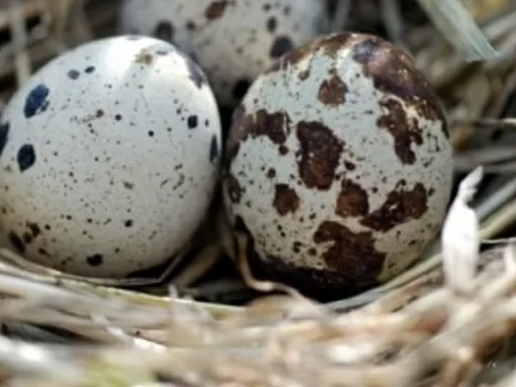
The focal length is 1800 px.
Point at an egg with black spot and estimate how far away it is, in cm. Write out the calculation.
Location: (337, 165)
Endpoints: (308, 293), (367, 35)
Size in pixels = √((367 - 308)² + (293 - 35)²) = 265 px
Physical size ≈ 3.1 cm
Depth = focal length × physical size / size in pixels = 1800 × 3.1 / 265 = 21.1 cm
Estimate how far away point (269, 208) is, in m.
0.211
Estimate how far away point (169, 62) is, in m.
0.216
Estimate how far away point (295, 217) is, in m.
0.209
